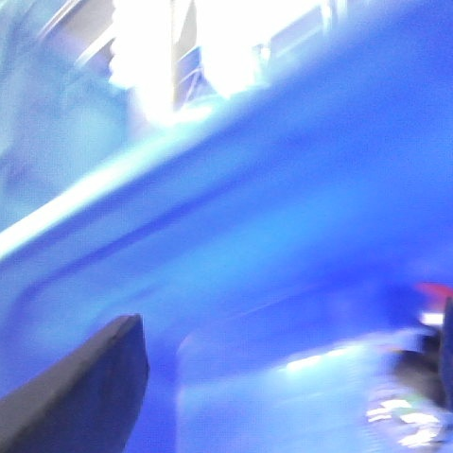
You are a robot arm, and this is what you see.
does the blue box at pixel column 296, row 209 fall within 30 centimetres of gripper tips Yes
